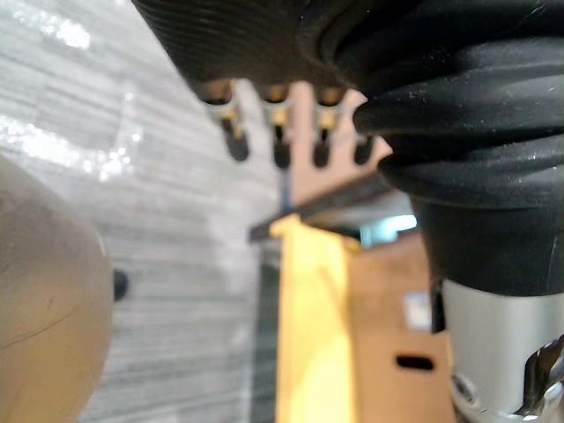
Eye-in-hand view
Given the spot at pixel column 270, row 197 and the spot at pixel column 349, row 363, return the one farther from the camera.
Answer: spot at pixel column 270, row 197
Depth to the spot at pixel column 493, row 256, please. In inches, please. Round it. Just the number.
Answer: 3
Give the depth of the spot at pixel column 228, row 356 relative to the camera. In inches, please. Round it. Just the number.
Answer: 25
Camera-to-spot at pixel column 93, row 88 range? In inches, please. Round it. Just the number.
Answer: 23
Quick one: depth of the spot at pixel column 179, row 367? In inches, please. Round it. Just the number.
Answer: 22
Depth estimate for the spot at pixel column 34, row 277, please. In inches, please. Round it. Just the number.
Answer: 5
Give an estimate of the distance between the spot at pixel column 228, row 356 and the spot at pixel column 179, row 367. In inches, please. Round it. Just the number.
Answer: 4
